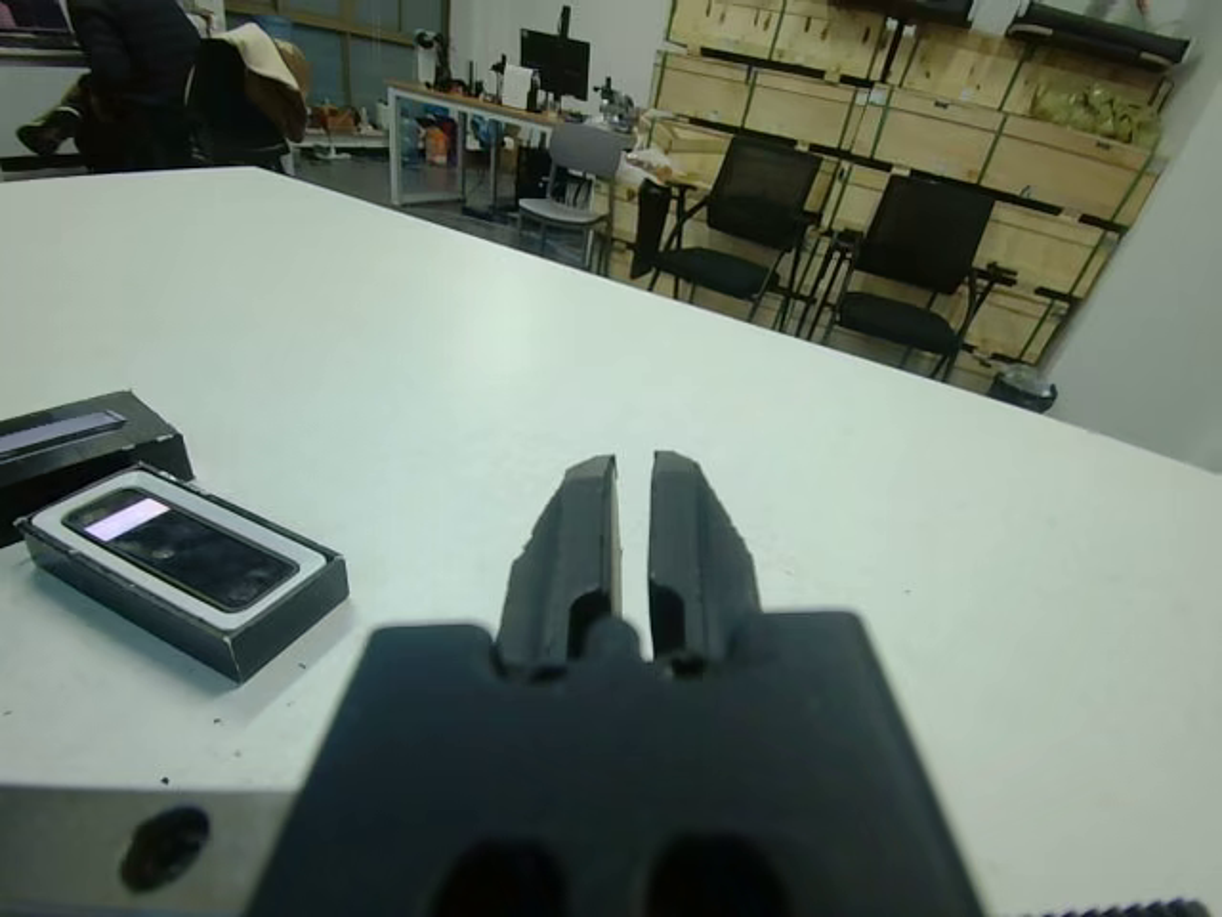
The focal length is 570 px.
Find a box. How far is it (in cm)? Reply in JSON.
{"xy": [239, 648], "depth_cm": 17.8}
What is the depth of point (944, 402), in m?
0.541
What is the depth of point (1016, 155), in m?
2.240
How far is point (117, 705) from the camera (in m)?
0.170
